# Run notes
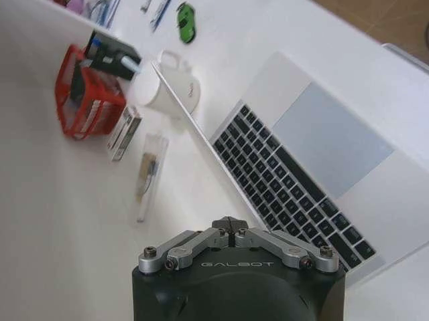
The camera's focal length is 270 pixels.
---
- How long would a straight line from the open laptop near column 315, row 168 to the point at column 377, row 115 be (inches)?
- approx. 3.6 in
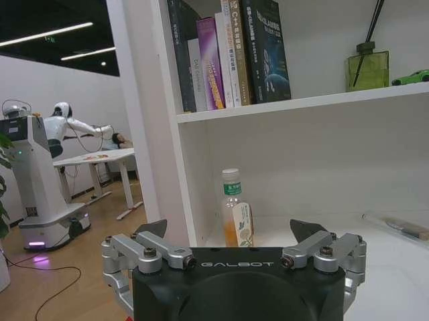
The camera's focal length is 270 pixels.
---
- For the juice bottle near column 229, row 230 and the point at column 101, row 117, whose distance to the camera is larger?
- the point at column 101, row 117
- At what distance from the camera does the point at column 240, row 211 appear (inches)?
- approx. 23.9 in
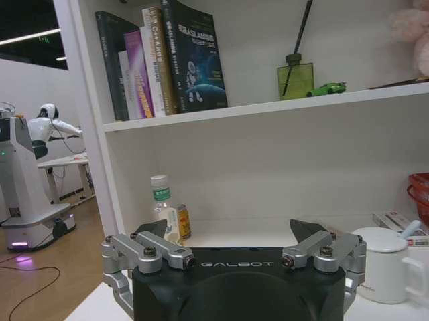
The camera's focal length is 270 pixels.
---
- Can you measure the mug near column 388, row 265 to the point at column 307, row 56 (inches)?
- approx. 20.9 in
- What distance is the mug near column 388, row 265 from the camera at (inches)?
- approx. 16.1 in
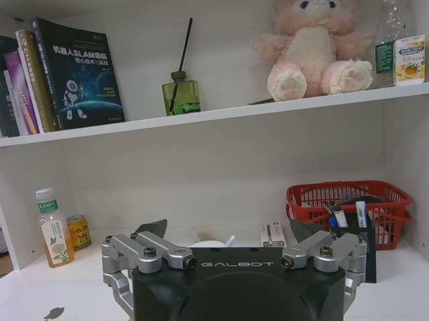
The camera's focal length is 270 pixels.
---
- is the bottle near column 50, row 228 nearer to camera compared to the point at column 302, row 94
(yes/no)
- no
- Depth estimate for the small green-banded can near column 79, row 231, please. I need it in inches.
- approx. 29.5 in
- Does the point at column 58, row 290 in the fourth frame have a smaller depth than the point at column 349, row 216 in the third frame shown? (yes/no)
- yes
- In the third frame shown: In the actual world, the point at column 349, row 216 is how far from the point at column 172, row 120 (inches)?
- approx. 22.6 in
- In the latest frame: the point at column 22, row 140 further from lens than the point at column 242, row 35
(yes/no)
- no
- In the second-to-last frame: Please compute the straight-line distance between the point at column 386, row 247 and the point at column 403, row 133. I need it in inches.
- approx. 16.2 in
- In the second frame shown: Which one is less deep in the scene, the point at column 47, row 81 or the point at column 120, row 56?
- the point at column 120, row 56
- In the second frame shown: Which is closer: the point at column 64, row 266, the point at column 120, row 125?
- the point at column 64, row 266
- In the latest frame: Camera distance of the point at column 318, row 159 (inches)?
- approx. 28.1 in
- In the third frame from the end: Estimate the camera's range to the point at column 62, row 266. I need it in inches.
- approx. 87.3 in
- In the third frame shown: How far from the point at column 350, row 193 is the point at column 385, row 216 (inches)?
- approx. 4.1 in
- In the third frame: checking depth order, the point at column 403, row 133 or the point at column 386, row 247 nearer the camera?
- the point at column 386, row 247
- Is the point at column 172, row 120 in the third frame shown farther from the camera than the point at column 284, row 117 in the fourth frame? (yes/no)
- no
